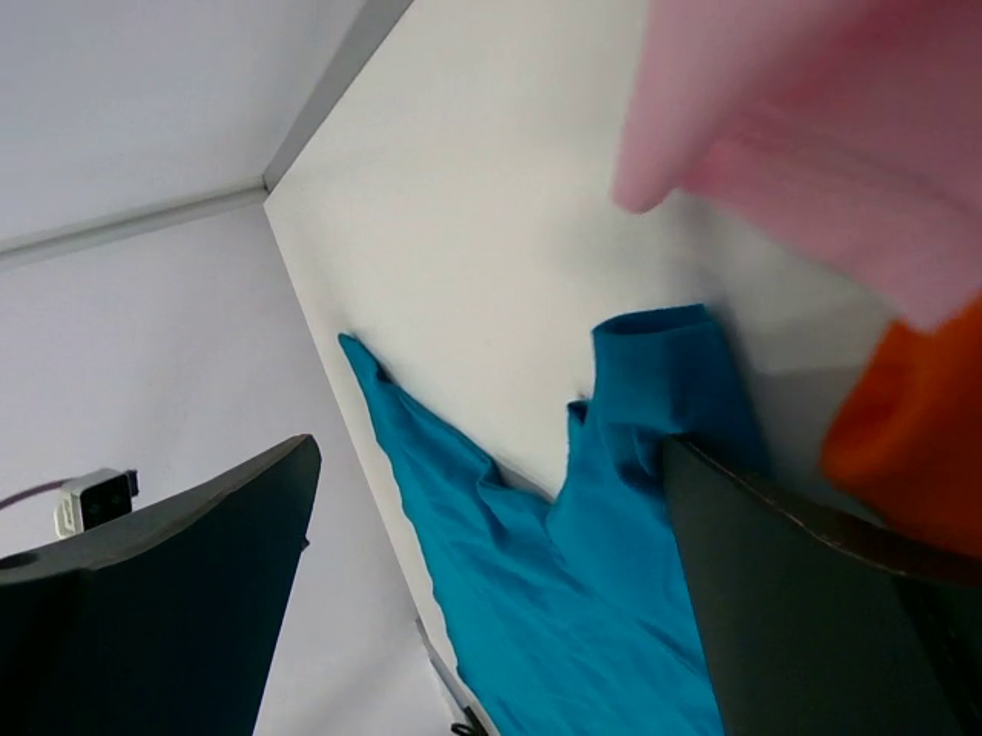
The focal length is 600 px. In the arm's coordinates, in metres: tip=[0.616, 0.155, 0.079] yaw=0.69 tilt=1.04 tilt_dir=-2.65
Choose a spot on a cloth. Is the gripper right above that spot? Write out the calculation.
Cloth: at (563, 594)
Where the gripper would land: (591, 400)
Offset right in the picture ~ -0.024 m
Offset up in the picture ~ -0.158 m
Picture right, in the arm's axes = (cos(yaw), sin(yaw)) = (cos(0.69), sin(0.69)) = (0.771, 0.637)
Picture up, in the arm's axes = (-sin(yaw), cos(yaw)) = (-0.637, 0.771)
Move = offset right * picture right + offset up * picture up = -0.024 * (0.771, 0.637) + (-0.158) * (-0.637, 0.771) = (0.082, -0.137) m
Goal = tip + move = (0.616, 0.155) + (0.082, -0.137) = (0.698, 0.018) m
Distance to move = sqrt(0.082**2 + (-0.137)**2) = 0.160 m
Lined up (within 0.02 m)? 0.160 >= 0.02, so no
